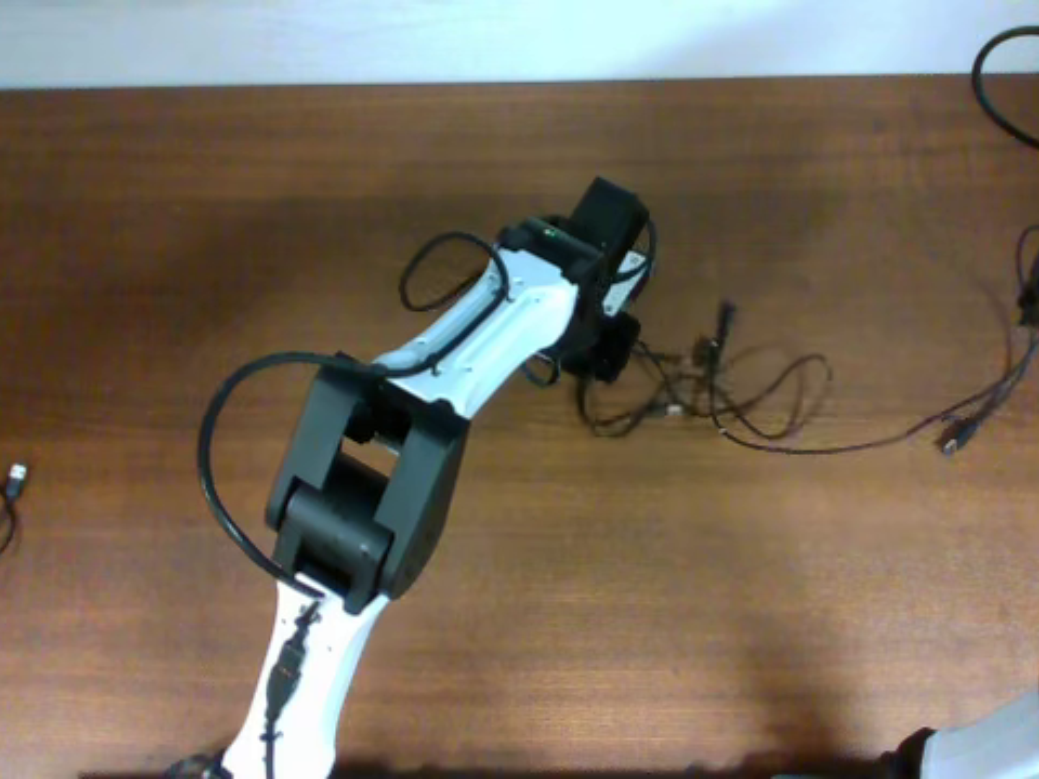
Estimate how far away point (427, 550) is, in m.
0.59
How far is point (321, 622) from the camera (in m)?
0.60
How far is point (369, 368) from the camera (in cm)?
55.9
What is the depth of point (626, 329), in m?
0.87
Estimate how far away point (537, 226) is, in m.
0.71
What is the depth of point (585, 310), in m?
0.72
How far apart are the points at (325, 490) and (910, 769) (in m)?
0.46
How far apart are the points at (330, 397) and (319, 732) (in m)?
0.25
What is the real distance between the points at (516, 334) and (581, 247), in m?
0.11
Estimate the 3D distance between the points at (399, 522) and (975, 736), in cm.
39.4
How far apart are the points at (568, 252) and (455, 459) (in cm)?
21.3
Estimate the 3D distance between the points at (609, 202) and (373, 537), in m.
0.35
